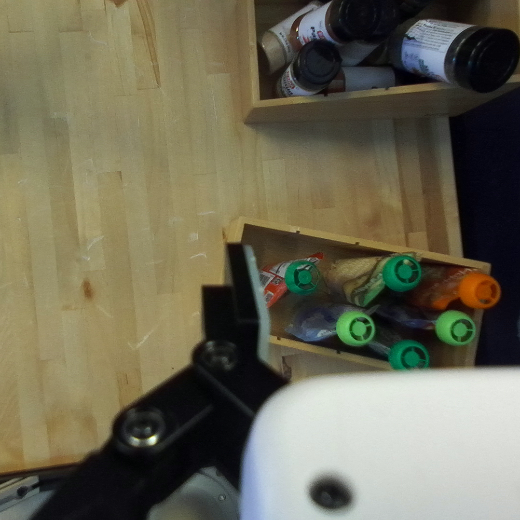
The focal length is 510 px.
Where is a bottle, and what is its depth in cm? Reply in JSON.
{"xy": [463, 55], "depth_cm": 45.4}
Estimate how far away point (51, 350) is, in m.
0.585
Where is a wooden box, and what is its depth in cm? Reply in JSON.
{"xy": [421, 100], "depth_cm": 55.7}
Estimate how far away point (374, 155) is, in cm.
62.2
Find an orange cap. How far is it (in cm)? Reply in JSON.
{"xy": [479, 288], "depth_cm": 45.0}
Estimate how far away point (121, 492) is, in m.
0.091
